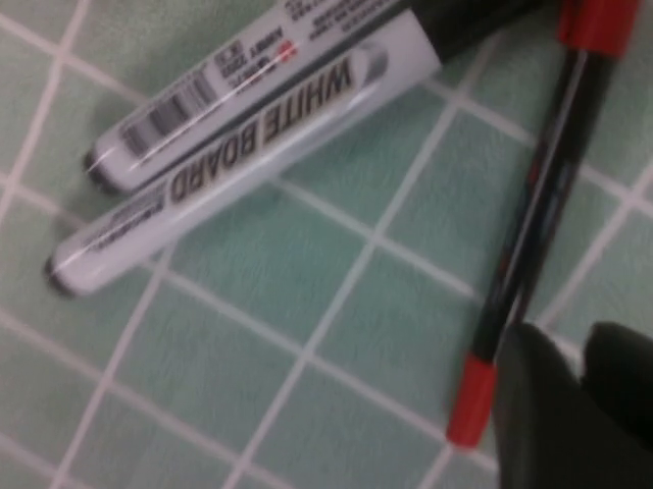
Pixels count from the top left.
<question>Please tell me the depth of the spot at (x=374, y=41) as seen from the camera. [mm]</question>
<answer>The spot at (x=374, y=41) sits about 144 mm away.</answer>
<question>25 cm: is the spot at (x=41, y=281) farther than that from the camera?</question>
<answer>no</answer>
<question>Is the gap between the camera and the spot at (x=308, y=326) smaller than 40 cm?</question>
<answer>yes</answer>
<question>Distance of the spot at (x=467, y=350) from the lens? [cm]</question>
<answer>Estimated at 17.3 cm.</answer>
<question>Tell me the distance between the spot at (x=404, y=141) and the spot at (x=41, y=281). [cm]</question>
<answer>Roughly 11.8 cm.</answer>
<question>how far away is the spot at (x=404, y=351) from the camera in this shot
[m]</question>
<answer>I'd estimate 0.177 m.</answer>
